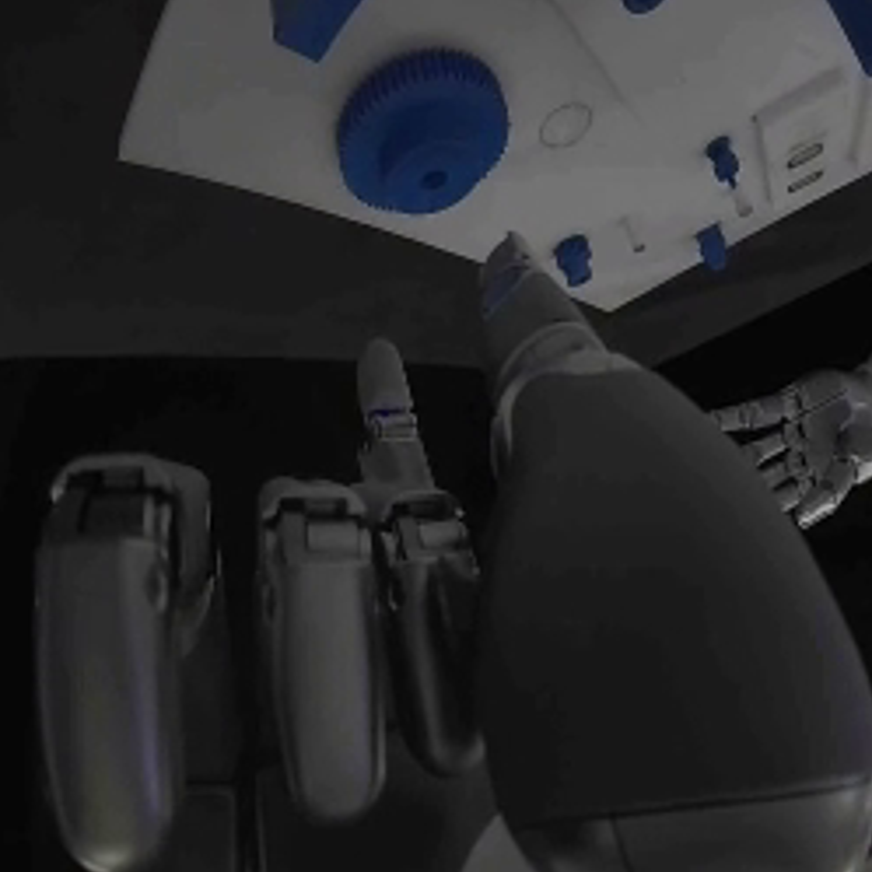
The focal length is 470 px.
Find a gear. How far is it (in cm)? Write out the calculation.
Location: (421, 134)
Opposite edges: (421, 50), (421, 215)
Size in pixels = 215 - 50 = 165 px
Physical size ≈ 5.0 cm
Distance = focal length · physical size / size in pixels = 470 · 5.0 / 165 = 14.2 cm
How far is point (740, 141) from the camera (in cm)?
21.9
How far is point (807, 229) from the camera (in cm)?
37.2
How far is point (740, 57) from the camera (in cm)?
14.9
